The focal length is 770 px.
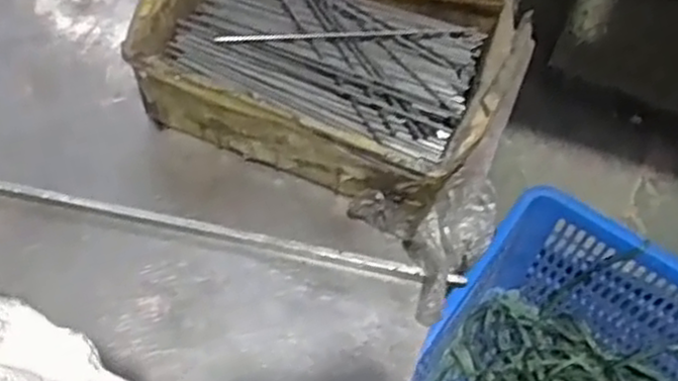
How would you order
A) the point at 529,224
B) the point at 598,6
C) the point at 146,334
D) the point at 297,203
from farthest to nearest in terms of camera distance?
1. the point at 598,6
2. the point at 529,224
3. the point at 297,203
4. the point at 146,334

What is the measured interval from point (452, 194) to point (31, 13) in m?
0.379

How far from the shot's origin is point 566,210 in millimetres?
1047

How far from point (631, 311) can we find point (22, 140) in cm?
91.2

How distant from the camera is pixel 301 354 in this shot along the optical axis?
0.507 meters

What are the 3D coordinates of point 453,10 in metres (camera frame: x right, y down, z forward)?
(0.089, -0.138, 0.608)

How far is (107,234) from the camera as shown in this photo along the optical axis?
1.746ft

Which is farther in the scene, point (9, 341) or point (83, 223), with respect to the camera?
point (83, 223)

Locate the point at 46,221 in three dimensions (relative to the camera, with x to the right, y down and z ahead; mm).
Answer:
(-204, 23, 536)

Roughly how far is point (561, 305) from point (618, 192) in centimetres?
31.2

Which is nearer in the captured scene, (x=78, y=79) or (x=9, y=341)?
(x=9, y=341)

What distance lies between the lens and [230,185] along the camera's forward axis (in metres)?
0.561

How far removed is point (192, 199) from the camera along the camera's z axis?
1.811 feet

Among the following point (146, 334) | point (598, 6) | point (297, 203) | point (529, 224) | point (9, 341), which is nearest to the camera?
point (9, 341)

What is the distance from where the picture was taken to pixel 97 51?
629 millimetres

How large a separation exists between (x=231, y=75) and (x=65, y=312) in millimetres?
198

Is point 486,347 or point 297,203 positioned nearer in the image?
point 297,203

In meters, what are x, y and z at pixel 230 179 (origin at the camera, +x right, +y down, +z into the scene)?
(-0.079, -0.007, 0.564)

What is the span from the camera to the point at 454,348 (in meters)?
1.224

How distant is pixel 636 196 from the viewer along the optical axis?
144.5 centimetres

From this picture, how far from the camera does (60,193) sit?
0.544m

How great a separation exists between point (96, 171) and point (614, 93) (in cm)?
123.0

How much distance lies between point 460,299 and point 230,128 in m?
0.680
